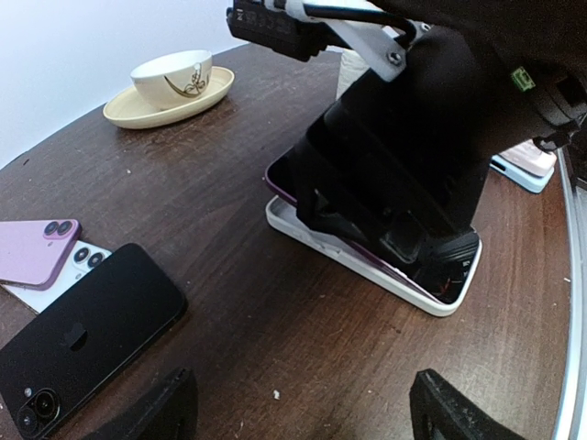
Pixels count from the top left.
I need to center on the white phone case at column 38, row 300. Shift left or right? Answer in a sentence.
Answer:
Relative to the end effector, the white phone case at column 38, row 300 falls on the left.
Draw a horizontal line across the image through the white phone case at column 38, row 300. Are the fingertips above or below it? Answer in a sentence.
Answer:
In the image, the fingertips are below the white phone case at column 38, row 300.
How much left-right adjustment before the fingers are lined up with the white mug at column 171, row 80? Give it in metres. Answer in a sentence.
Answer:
Compared with the fingertips, the white mug at column 171, row 80 sits off to the side by 0.163 m to the left.
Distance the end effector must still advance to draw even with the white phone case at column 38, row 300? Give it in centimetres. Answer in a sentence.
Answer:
To be level with the white phone case at column 38, row 300, the gripper must still advance 6.7 cm.
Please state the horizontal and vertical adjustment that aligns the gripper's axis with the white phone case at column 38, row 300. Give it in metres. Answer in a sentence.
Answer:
Aligning the claw with the white phone case at column 38, row 300 in the gripper's frame takes 0.198 m to the left and 0.031 m down.
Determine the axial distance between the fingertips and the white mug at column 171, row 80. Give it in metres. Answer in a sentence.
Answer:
The gripper's remaining advance to be level with the white mug at column 171, row 80 is 0.307 m.
